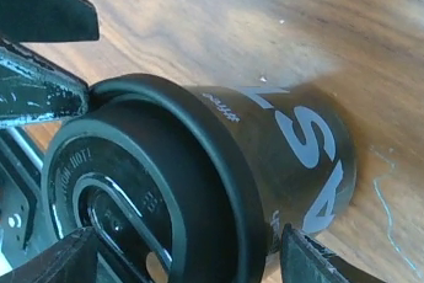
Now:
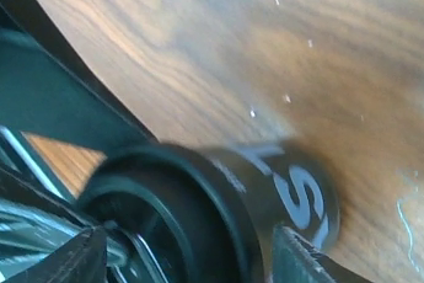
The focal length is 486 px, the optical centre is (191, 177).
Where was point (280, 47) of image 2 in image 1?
[254, 27]
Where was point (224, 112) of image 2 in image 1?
hidden
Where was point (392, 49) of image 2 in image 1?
[361, 21]
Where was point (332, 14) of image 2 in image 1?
out of view
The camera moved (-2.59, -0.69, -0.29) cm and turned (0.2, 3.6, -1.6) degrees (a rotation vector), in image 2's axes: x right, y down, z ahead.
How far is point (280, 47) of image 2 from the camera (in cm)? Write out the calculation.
Same point in image 1: (254, 27)
Lens distortion: small
Without the rotation = (254, 27) rotated by (-0.2, -3.6, 1.6) degrees = (227, 31)
Parallax in x = 227 − 280 = -53 px
Pixels from centre = 227 − 191 = 36 px
Depth = (focal length × move right − pixels from centre × move ahead) ÷ parallax = (486 × (-2.59) − 36 × (-0.29)) ÷ (-53) = (-1258.74 − (-10.44)) ÷ (-53) = -1248.3 ÷ (-53) = 23.6 cm
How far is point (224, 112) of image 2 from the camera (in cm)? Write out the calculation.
Same point in image 1: hidden, so can't triangulate
Depth ≈ 26.4 cm
